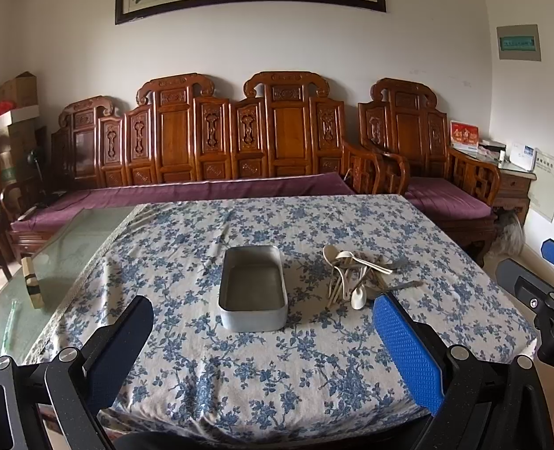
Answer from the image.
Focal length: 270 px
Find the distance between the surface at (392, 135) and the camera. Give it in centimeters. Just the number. 159.8
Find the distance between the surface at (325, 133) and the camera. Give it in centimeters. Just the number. 158.7
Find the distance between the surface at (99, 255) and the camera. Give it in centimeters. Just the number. 66.2
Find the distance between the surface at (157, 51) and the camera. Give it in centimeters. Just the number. 136.9
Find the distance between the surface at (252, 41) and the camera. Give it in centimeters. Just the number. 140.5
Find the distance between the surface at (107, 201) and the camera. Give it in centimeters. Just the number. 134.6
